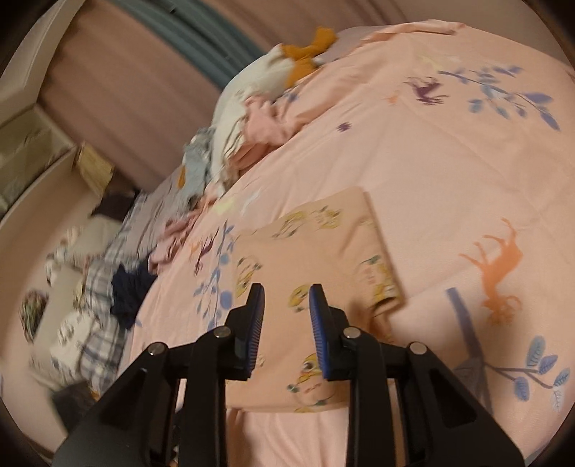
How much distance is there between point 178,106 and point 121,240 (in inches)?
36.42

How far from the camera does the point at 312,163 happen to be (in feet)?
1.26

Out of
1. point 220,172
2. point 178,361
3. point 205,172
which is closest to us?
point 178,361

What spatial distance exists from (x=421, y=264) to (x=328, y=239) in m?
0.09

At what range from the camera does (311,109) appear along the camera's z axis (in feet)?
1.62

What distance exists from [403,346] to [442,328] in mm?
32

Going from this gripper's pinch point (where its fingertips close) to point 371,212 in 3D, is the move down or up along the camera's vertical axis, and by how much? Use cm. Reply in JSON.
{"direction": "up", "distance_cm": 6.1}

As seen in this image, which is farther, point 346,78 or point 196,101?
point 196,101

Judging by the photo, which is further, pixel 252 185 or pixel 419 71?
pixel 252 185

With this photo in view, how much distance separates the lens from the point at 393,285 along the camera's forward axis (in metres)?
0.15

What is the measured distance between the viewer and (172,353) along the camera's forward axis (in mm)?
68

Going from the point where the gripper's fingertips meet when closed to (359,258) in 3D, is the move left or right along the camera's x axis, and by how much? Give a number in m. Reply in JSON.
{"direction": "right", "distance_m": 0.060}

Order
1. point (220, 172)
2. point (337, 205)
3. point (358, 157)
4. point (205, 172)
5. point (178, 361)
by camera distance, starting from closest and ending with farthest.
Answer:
point (178, 361)
point (337, 205)
point (358, 157)
point (220, 172)
point (205, 172)

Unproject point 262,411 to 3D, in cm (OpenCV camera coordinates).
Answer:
(-2.6, 17.3, 16.3)

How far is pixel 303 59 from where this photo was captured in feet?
2.04

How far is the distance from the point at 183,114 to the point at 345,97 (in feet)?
3.98

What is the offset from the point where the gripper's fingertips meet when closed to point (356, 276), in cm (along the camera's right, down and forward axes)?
(5.5, -0.2, 4.4)

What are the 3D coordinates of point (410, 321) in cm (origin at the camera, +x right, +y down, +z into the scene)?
(9.5, 6.7, 14.1)

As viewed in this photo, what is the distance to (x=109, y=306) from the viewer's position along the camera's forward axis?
0.66 m

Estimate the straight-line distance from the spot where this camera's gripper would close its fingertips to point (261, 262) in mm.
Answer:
119

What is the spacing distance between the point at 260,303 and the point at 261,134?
46.2 centimetres

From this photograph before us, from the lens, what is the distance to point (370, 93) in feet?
1.28

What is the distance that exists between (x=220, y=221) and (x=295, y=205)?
26.5cm

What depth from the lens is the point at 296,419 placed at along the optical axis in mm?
142

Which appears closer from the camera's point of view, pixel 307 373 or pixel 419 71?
pixel 307 373

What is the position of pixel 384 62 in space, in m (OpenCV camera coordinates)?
(0.243, -0.435, 0.390)

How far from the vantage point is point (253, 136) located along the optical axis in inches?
18.91
